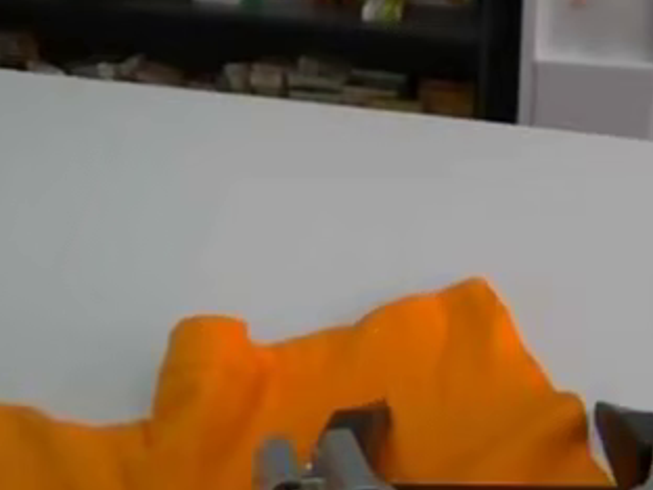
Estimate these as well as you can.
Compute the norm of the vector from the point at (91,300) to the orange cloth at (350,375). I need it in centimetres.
12.0 cm

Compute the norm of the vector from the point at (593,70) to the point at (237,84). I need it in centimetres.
97.8 cm

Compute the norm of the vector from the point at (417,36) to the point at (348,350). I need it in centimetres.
128.0 cm

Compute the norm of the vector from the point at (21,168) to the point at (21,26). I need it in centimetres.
202.0 cm

